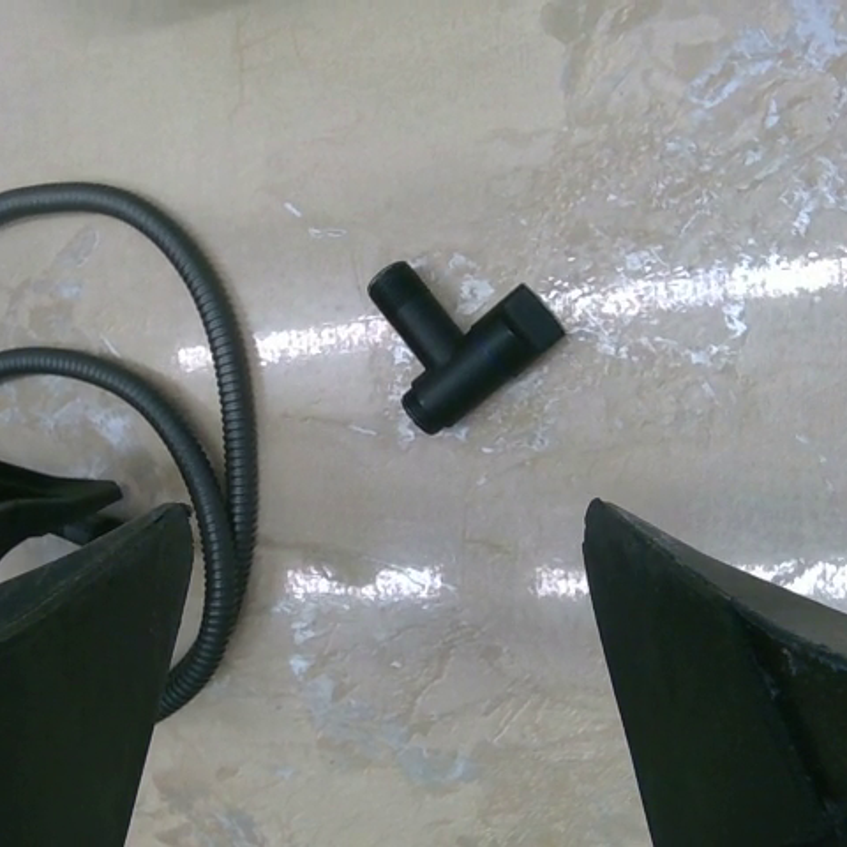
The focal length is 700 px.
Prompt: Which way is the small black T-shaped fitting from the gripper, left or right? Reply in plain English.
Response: From the hand's current position, the small black T-shaped fitting is to the right.

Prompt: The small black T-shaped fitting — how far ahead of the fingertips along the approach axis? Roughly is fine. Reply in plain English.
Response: Projected onto the approach axis, the distance from the fingertips to the small black T-shaped fitting comes to 10 cm.

